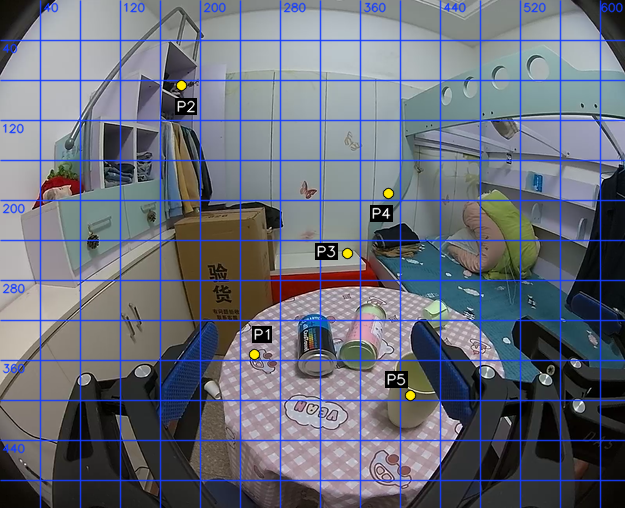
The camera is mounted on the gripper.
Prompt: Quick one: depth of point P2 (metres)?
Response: 1.32 meters

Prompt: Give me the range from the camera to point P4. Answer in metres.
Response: 1.87 meters

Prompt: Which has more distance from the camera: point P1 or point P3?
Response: Point P3

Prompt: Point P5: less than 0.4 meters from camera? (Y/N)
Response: Y

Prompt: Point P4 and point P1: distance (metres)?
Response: 1.75 meters

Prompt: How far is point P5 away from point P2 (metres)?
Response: 2.15 meters

